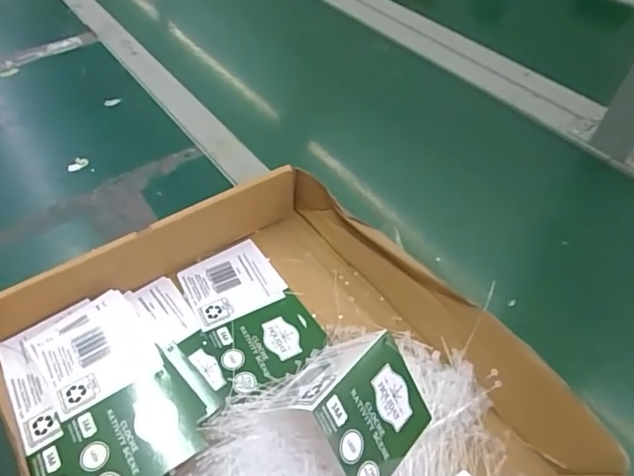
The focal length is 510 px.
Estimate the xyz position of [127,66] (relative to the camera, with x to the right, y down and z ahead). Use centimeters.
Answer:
(-25.4, -22.9, 64.5)

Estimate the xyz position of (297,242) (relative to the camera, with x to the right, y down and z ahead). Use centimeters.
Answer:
(-1.9, 0.4, 45.2)

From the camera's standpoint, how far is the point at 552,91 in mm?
629

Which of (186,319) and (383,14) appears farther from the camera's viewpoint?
(383,14)

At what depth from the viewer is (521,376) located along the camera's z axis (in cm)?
33.8

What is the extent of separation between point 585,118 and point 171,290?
494mm

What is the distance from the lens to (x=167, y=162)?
0.520 meters

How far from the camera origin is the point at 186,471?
29.6 cm

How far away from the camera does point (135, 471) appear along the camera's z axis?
29.3cm

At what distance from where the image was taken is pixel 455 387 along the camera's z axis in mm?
346

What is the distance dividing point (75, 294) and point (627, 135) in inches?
21.31

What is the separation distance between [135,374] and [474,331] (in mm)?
229

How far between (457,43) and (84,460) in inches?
26.12

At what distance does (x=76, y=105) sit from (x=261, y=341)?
411 millimetres

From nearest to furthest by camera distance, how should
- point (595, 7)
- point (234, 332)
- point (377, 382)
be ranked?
point (377, 382) < point (234, 332) < point (595, 7)

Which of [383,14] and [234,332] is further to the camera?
[383,14]

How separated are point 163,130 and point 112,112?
82 mm

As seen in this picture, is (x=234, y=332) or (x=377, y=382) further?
(x=234, y=332)

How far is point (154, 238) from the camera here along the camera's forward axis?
1.281ft

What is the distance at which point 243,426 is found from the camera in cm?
30.8

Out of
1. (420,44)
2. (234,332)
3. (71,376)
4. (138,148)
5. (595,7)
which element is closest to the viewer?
(71,376)

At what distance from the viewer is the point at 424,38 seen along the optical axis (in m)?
0.717

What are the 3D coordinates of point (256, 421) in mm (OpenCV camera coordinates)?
(-38, 110, 309)
